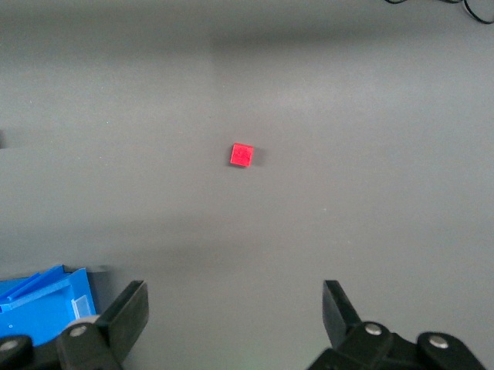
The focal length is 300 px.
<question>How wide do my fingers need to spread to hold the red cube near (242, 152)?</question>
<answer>Something like 3.9 centimetres.</answer>
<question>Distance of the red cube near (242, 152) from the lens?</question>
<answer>56.4 centimetres, roughly.</answer>
